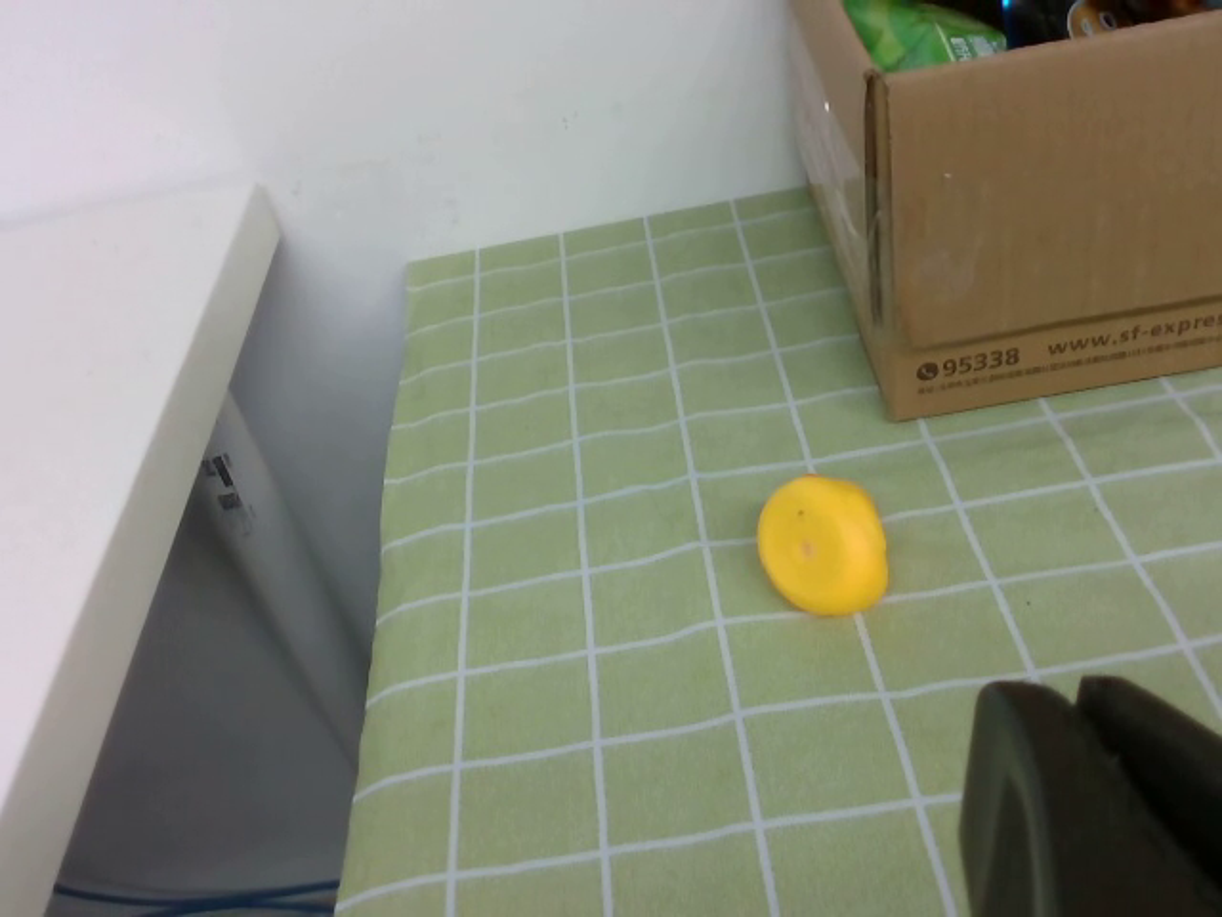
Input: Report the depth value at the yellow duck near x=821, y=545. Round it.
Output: Approximately 16 inches.
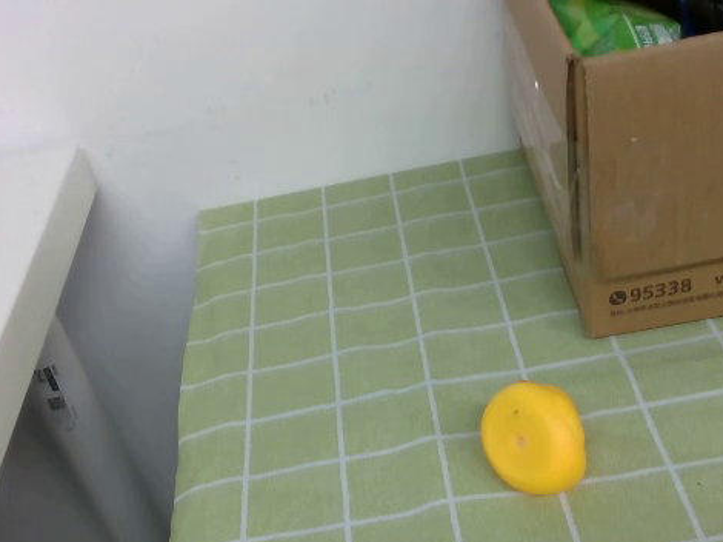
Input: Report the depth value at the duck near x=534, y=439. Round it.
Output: Approximately 16 inches.
